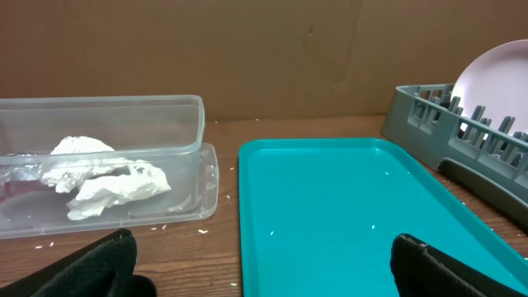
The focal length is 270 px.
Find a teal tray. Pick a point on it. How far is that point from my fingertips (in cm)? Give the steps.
Where the fingertips would meet: at (262, 244), depth ≈ 9.5 cm
Teal tray: at (338, 193), depth ≈ 39.6 cm
Forward = object depth − fingertip depth = 39.6 − 9.5 = 30.1 cm
Right of the fingertips ≈ 11.0 cm
Down from the fingertips ≈ 3.1 cm
Total distance = √(forward² + right² + down²) = √(30.1² + 11.0² + 3.1²) = 32.2 cm
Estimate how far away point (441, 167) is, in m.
0.459
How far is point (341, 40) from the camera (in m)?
0.578
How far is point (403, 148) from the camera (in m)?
0.536
